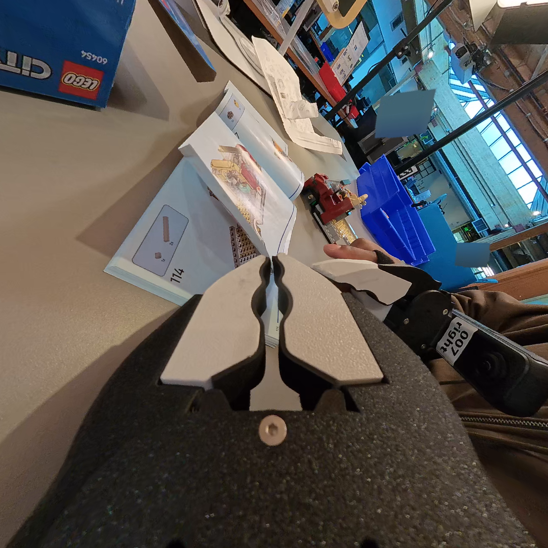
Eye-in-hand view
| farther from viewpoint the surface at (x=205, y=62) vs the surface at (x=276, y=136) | surface at (x=276, y=136) |
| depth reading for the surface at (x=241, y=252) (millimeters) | 197 |
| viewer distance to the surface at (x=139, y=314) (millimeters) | 123 |
